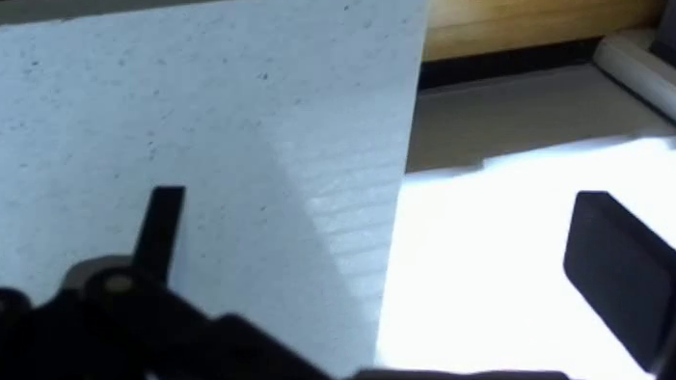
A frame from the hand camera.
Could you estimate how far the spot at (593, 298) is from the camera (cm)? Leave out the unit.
16.0
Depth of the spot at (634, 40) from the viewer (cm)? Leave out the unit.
185.8
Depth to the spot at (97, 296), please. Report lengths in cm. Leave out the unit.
10.9
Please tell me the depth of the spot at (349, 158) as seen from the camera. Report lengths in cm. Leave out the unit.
52.7
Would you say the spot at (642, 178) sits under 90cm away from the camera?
no
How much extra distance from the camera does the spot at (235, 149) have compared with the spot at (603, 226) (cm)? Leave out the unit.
32.5
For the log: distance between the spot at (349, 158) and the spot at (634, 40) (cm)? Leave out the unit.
155.4
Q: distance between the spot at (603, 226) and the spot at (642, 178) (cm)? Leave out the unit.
152.5
